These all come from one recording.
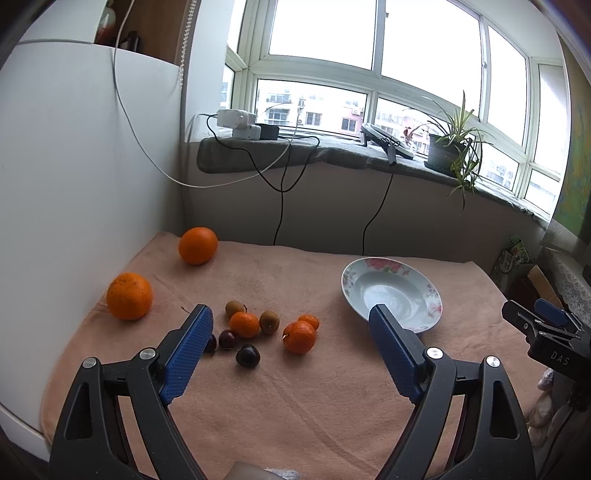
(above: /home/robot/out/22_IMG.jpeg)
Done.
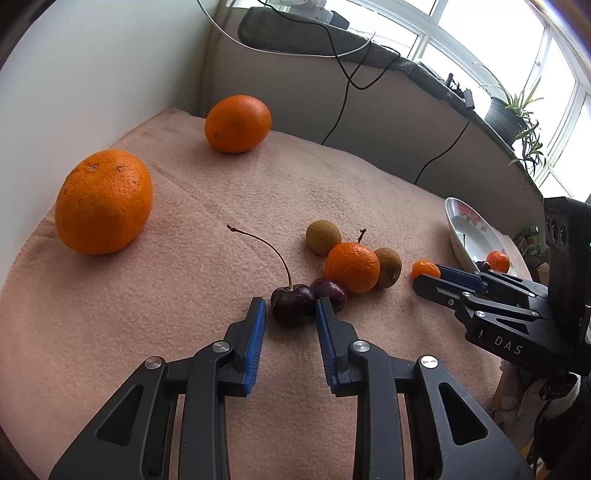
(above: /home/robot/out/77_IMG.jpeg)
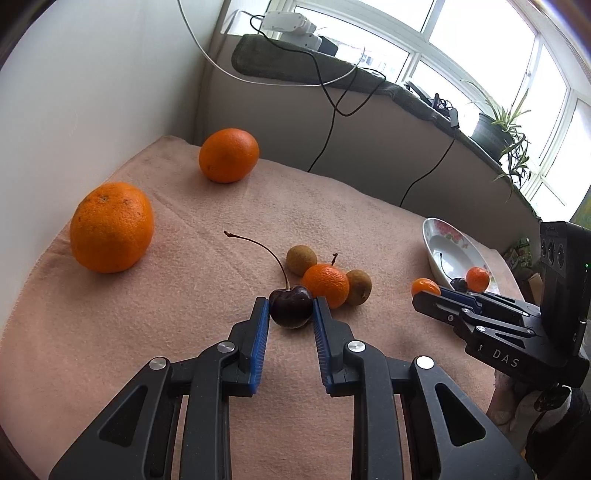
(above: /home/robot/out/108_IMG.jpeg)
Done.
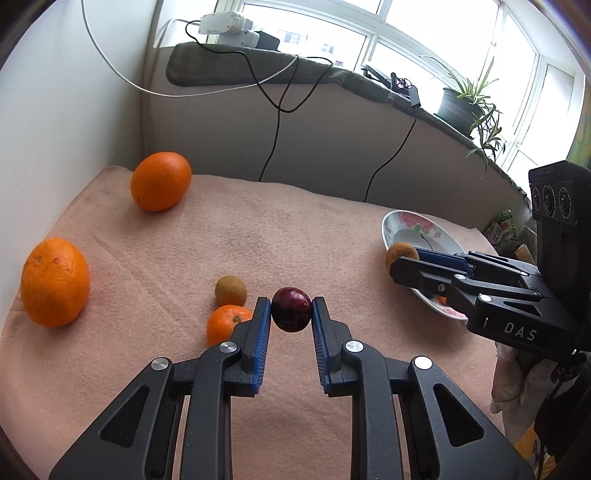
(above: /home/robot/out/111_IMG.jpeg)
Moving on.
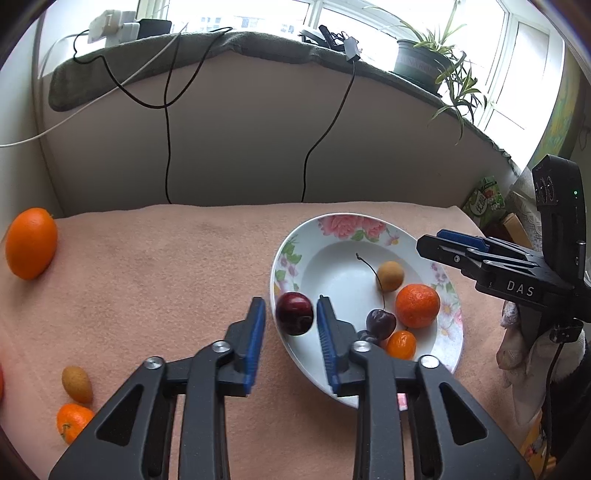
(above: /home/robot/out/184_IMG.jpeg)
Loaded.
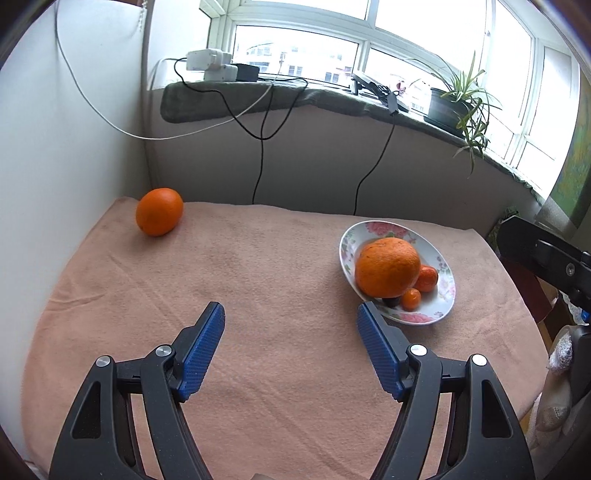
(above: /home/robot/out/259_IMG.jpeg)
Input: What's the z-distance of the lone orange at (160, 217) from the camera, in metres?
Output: ~0.265 metres
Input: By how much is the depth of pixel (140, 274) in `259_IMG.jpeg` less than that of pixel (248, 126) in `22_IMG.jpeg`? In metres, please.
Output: 0.263 metres
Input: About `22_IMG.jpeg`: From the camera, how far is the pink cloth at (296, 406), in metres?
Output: ~0.192 metres
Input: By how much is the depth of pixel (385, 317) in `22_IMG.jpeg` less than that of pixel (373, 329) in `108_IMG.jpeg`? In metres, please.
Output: 0.077 metres
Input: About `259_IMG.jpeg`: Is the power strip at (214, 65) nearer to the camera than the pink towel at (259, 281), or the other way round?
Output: the pink towel
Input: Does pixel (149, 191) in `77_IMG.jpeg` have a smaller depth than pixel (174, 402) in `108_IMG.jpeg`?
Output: no
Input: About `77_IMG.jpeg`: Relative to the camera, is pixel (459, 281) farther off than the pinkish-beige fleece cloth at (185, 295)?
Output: yes
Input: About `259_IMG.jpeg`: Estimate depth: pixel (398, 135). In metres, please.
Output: ~0.423 metres
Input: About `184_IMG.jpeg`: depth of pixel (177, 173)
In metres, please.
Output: ~0.317 metres
